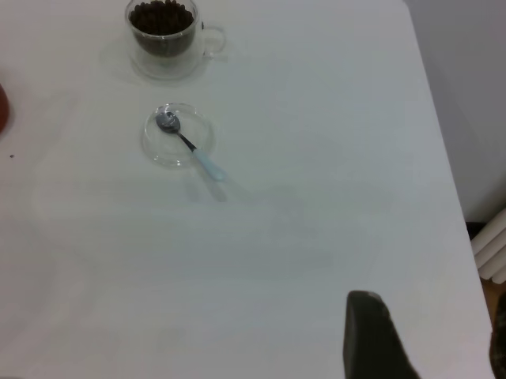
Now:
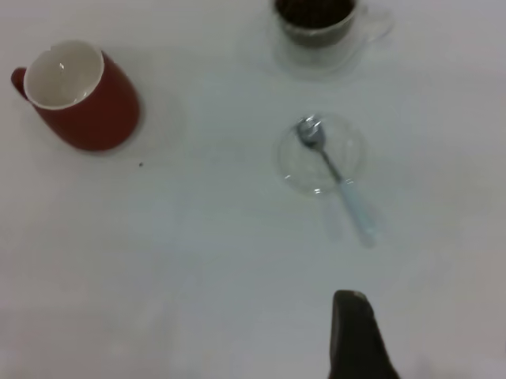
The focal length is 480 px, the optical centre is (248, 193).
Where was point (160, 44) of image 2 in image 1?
[27, 61]
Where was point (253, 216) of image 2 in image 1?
[123, 188]
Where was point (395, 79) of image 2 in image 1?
[232, 82]
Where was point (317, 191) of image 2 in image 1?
[177, 163]
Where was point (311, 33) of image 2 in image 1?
[161, 37]
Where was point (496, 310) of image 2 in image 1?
[323, 233]
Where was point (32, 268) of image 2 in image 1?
out of view
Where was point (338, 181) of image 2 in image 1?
[194, 155]
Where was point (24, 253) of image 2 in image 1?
out of view
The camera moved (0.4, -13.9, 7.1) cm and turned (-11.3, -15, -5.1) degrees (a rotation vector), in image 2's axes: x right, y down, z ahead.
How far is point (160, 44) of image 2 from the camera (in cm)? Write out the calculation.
In image 1: (27, 61)
Lens distortion: small
Without the rotation = (27, 61) rotated by (11.3, 15, 5.1) degrees = (171, -47)
Shift in y = -47 - 44 = -91 px
Pixels from centre = -47 - 193 = -240 px
Depth = (focal length * move down - pixels from centre * move ahead) / shift = (480 * (-13.9) - (-240) * 7.1) / (-91) = (-6672 - (-1704)) / (-91) = -4968 / (-91) = 54.6 cm
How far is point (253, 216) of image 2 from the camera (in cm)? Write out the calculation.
In image 1: (123, 188)
Lens distortion: small
Without the rotation = (123, 188) rotated by (11.3, 15, 5.1) degrees = (255, 88)
Shift in y = 88 - 216 = -128 px
Pixels from centre = 88 - 193 = -105 px
Depth = (focal length * move down - pixels from centre * move ahead) / shift = (480 * (-13.9) - (-105) * 7.1) / (-128) = (-6672 - (-745.5)) / (-128) = -5926.5 / (-128) = 46.3 cm
